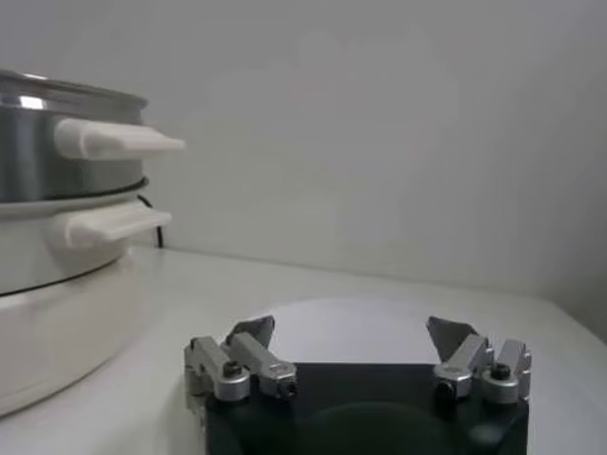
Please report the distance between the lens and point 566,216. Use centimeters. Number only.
59.8
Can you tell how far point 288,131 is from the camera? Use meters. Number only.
0.620
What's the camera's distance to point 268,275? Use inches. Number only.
24.2
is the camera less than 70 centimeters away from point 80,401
yes
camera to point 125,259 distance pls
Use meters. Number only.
0.368
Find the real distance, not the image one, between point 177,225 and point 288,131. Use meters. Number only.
0.237
